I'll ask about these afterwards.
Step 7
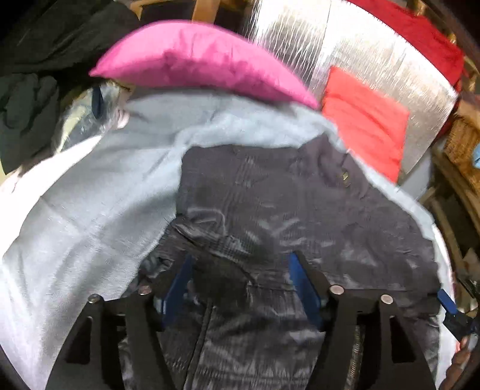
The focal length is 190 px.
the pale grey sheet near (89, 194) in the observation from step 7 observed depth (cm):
19.3
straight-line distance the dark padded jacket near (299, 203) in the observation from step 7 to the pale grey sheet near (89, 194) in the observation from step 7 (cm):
29.6
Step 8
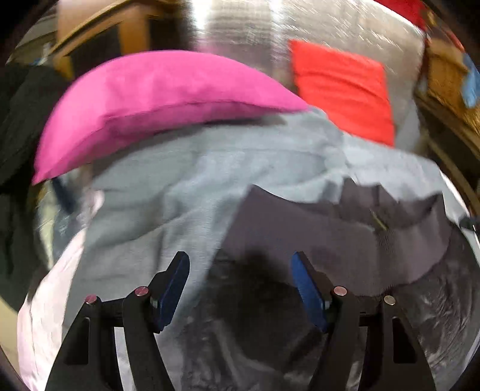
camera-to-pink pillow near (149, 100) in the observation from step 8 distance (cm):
15.8
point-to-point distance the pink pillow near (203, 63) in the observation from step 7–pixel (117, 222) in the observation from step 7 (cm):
26.8
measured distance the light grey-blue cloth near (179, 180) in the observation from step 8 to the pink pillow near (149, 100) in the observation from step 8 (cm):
13.8
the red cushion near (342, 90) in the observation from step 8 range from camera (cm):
42.9
